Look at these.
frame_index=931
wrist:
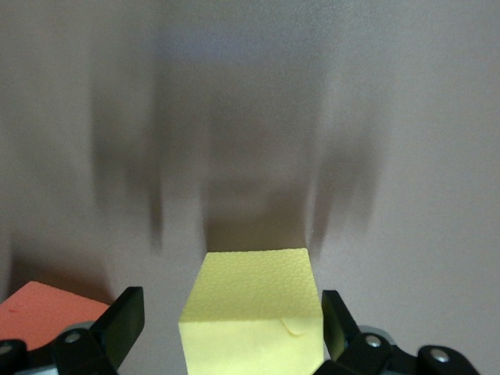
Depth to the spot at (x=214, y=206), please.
17.1cm.

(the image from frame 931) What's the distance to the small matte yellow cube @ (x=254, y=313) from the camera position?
12.5cm.

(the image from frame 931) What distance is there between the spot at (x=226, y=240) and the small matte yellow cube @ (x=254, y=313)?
5.8cm.

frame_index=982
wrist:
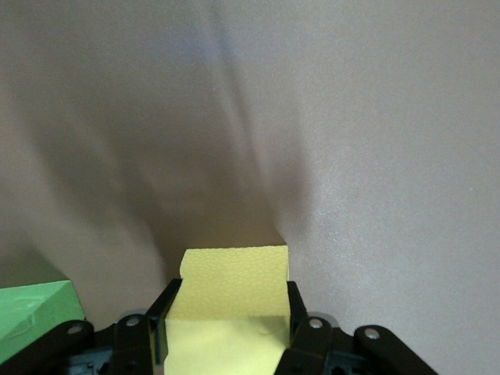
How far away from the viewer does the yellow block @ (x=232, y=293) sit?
13.3cm.

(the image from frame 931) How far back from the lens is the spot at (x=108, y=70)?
15.4cm.

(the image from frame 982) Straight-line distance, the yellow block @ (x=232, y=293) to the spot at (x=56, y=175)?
11.9cm.

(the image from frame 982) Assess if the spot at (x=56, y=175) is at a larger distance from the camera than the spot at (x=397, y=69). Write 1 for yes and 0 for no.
1

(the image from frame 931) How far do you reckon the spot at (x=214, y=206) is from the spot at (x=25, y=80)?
11.9cm.

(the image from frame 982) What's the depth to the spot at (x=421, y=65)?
14.3cm.

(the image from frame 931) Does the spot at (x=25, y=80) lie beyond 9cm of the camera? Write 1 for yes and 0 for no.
1

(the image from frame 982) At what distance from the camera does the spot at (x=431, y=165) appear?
15.7cm.

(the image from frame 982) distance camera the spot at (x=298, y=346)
9.5cm.

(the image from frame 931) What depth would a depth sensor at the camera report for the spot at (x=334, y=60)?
14.5cm.

